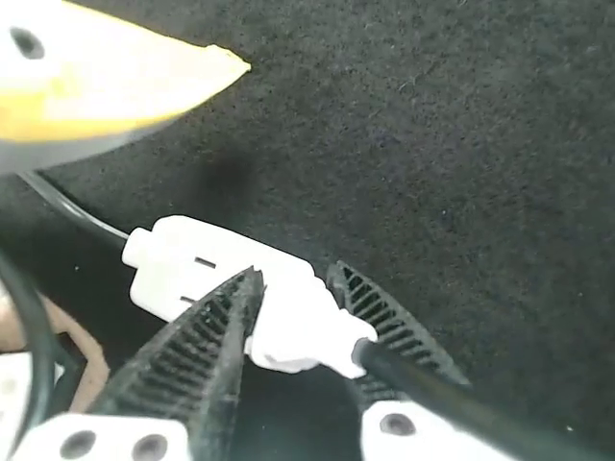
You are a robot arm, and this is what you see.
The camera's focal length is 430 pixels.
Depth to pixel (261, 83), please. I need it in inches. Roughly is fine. 5 in
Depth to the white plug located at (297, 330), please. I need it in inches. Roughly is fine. 4 in
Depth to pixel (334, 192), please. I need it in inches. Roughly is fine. 5 in
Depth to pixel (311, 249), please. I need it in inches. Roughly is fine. 5 in
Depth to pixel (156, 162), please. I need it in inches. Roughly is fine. 6 in
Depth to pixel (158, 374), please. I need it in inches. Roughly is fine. 3 in
